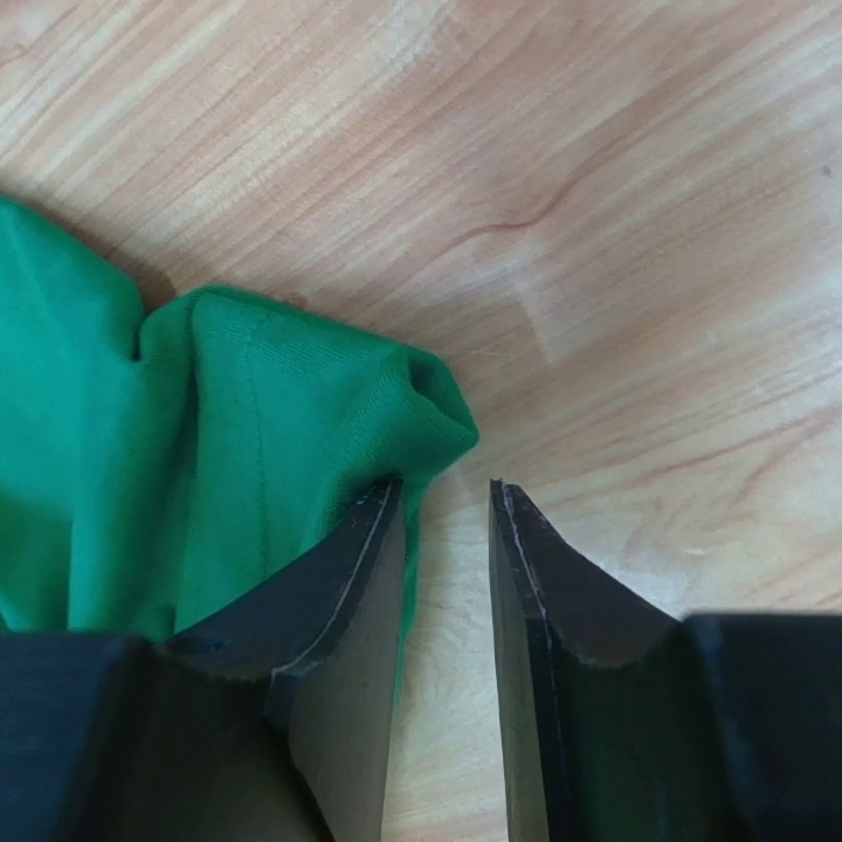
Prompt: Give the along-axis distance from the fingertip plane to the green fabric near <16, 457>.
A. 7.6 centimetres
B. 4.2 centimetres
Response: B

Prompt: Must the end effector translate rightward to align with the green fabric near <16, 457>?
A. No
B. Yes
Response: A

